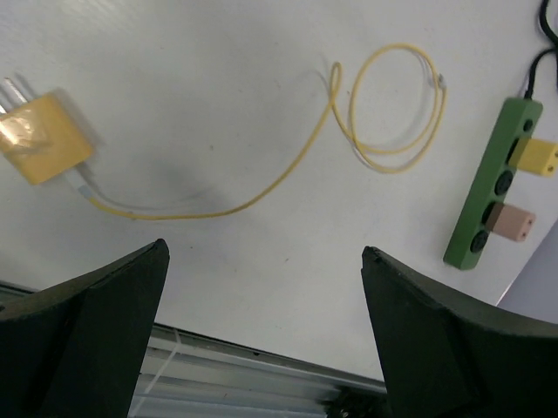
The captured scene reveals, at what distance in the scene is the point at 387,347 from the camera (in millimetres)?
114

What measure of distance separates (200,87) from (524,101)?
413 millimetres

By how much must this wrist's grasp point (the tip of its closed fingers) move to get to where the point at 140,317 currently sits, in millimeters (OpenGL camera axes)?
(-43, -20, 29)

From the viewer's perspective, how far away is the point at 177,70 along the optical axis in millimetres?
246

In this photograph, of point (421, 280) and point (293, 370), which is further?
point (293, 370)

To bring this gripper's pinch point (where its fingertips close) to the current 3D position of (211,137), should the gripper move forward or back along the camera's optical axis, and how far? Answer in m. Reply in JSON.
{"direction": "forward", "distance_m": 0.127}

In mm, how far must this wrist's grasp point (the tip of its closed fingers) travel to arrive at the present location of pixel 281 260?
215

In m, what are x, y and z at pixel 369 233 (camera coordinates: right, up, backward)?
(0.111, -0.027, -0.415)

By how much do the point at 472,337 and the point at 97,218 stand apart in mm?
260

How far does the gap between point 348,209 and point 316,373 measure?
24.5 centimetres

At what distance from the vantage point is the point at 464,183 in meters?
0.473

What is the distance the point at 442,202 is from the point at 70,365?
475 millimetres

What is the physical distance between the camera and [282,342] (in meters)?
0.413

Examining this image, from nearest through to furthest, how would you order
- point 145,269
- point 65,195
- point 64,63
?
1. point 145,269
2. point 64,63
3. point 65,195

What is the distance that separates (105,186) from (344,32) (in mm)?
238

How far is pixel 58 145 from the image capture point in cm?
20.4

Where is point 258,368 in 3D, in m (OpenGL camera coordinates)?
(-0.023, -0.189, -0.408)

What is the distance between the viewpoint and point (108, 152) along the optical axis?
244mm

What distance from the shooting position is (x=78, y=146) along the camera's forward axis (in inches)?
8.29

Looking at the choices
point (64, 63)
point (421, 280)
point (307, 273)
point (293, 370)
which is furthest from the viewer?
point (293, 370)

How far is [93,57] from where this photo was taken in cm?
21.9

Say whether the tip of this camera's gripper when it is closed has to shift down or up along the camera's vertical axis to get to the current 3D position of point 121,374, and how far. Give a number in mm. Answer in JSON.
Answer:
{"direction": "down", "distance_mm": 34}

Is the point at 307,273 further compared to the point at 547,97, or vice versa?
the point at 547,97

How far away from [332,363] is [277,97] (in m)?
0.374

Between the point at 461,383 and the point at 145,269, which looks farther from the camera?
the point at 145,269

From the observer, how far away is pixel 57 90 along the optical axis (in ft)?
0.709

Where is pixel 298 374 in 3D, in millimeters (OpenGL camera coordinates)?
(28, -216, -447)
